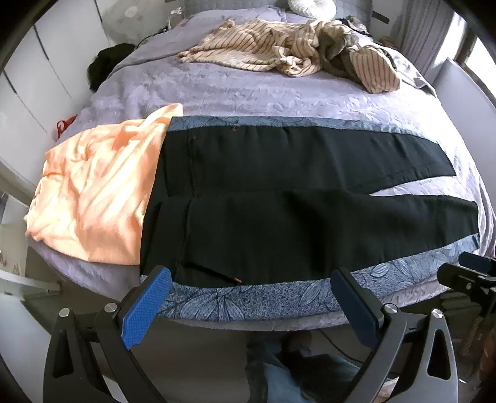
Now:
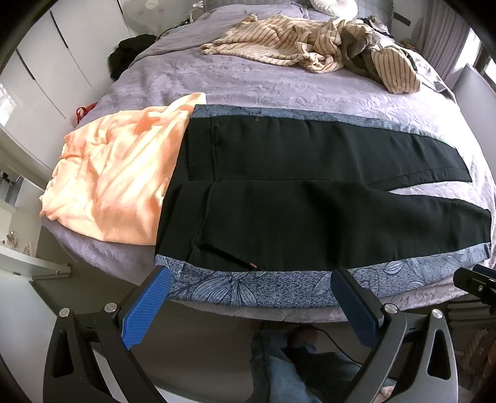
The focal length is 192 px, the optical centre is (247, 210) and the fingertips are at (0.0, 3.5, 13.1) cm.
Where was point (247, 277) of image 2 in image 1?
[233, 292]
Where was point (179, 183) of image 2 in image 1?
[159, 201]
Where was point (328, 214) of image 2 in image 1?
[311, 223]
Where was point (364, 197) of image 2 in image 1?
[346, 203]
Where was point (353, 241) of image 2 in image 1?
[338, 248]
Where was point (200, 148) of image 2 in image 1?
[178, 162]
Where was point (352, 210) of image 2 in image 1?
[334, 217]
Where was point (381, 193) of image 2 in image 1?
[363, 197]
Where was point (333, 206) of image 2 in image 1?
[315, 214]
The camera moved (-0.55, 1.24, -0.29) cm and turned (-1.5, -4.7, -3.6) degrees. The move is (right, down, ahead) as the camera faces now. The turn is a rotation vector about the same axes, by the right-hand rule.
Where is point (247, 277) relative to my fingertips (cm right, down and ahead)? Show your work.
Match in image 1: (233, 292)
Lens distortion: small
With the camera's turn undone = (233, 292) rotated by (1.5, 4.7, 3.6) degrees = (244, 285)
Parallax in y = 285 - 277 = 8 px, too small to triangulate
Depth ≈ 24.1 cm
Right of the camera ≈ 0.0 cm
Down from the camera ≈ 8.7 cm
From the fingertips = (right, down, depth) - fingertips = (0.0, 8.7, 24.1) - (0.0, 3.5, 13.1) = (0.0, 5.2, 11.0) cm
If I closed now, would that point be between the fingertips? no
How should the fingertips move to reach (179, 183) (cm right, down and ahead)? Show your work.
Match in image 1: (159, 201)
Lens distortion: small
With the camera's turn undone = (159, 201) rotated by (1.5, 4.7, 3.6) degrees = (178, 191)
Parallax in y = 191 - 183 = 8 px, too small to triangulate
Depth ≈ 29.4 cm
Right of the camera ≈ -11.0 cm
Down from the camera ≈ -4.3 cm
From the fingertips = (right, down, depth) - fingertips = (-11.0, -4.3, 29.4) - (0.0, 3.5, 13.1) = (-11.0, -7.8, 16.3) cm
If I closed now, would that point be between the fingertips? no
